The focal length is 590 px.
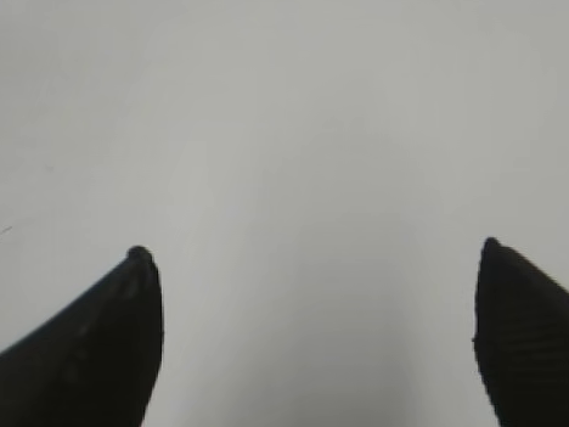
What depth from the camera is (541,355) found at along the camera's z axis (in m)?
0.092

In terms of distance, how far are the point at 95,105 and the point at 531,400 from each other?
0.378 metres

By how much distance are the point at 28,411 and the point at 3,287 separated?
1.003 ft

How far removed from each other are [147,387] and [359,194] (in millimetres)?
285

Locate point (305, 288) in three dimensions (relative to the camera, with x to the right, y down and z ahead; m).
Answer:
(0.013, 0.044, 0.353)

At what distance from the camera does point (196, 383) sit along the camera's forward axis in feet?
1.069

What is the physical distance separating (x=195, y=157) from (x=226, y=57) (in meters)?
0.094

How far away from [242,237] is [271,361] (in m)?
0.077

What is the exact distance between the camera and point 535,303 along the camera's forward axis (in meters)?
0.094

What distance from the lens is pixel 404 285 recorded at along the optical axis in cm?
35.6

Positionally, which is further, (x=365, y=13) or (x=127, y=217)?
(x=365, y=13)

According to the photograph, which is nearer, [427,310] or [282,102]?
[427,310]

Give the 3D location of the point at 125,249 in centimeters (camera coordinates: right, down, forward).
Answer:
(-9.3, 2.1, 36.3)

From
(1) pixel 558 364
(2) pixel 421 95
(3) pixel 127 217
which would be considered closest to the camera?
(1) pixel 558 364

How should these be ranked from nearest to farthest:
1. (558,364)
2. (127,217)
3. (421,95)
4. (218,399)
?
(558,364)
(218,399)
(127,217)
(421,95)

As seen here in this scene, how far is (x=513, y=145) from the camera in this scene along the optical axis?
411 mm

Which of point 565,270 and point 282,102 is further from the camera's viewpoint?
point 282,102

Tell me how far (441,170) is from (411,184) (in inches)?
0.98

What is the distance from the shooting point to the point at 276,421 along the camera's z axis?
0.317m

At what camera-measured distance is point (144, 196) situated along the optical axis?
382 mm

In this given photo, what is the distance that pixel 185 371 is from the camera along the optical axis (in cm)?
32.9

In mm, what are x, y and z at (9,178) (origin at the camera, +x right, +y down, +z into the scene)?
(-170, -23, 386)

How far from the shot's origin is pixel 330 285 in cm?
35.5
